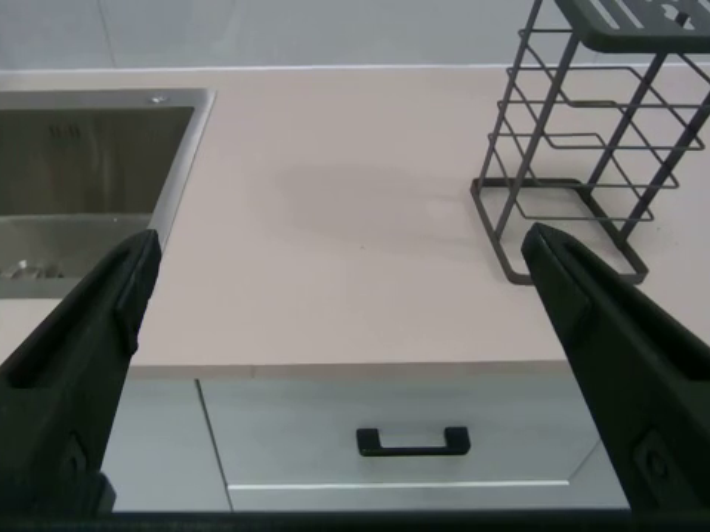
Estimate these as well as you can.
Which one's further back, the drawer handle at pixel x=413, y=449 or point x=96, y=288? Format: JSON -> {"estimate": "drawer handle at pixel x=413, y=449"}
camera distance: point x=491, y=402 less than point x=55, y=411? Format: JSON -> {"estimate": false}
In this picture, how far from the camera is point x=321, y=83 (mm)? Format: JSON -> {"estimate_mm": 709}
